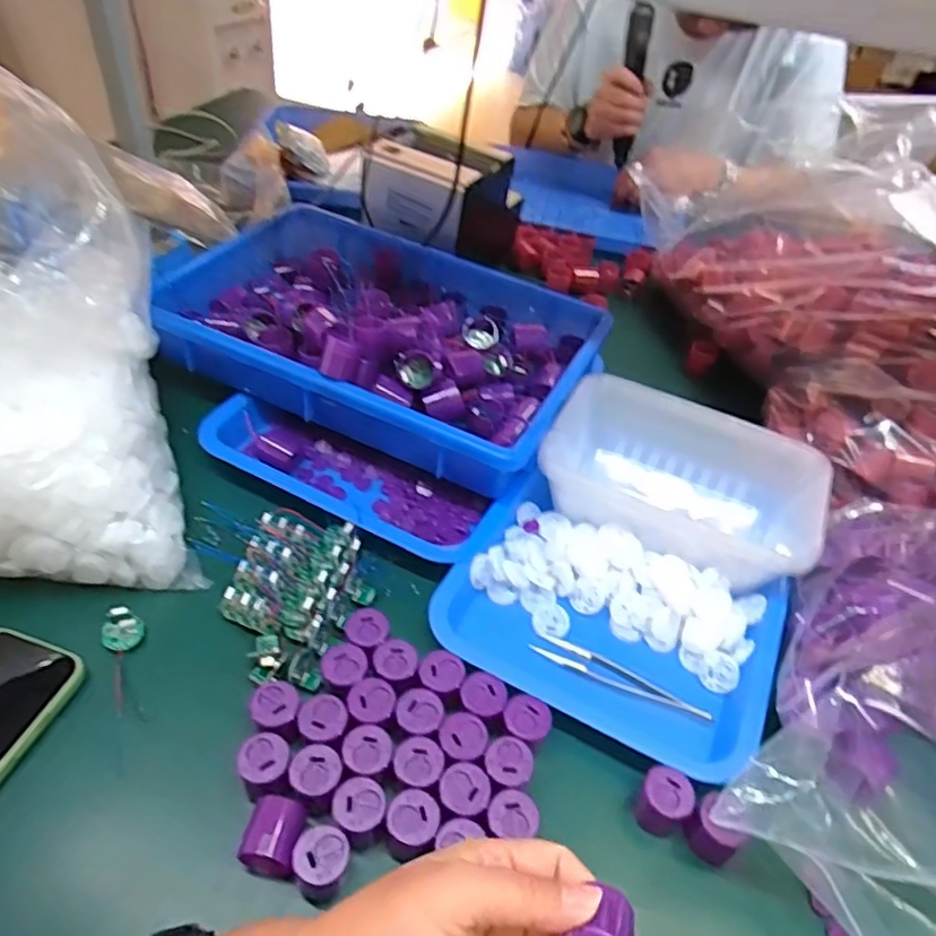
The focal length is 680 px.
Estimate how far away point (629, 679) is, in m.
0.46
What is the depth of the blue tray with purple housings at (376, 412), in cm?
62.8
